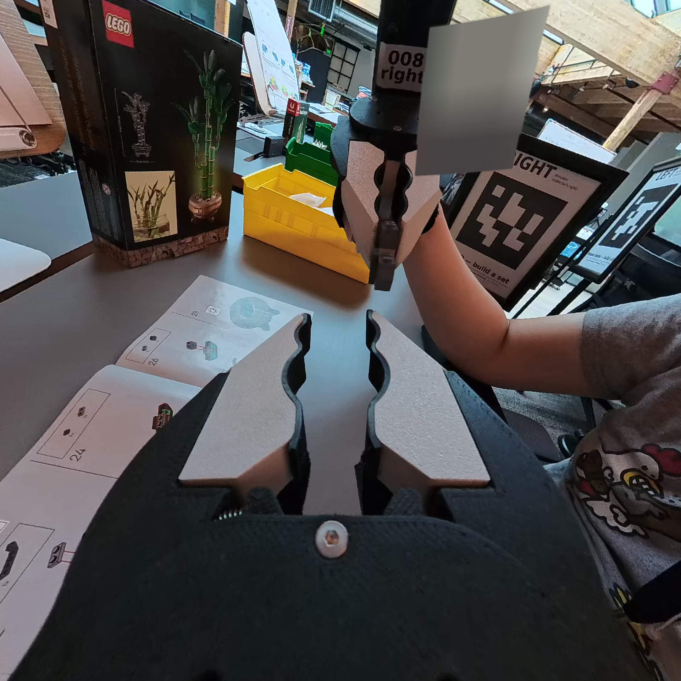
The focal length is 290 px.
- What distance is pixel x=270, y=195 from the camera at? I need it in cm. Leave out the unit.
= 49.9
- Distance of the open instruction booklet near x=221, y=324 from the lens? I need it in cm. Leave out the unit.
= 36.3
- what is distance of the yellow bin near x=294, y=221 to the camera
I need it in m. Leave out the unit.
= 0.521
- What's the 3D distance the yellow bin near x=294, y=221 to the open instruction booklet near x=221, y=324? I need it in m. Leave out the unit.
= 0.261
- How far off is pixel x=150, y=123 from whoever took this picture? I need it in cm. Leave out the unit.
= 31.3
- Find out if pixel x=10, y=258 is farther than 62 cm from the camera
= no
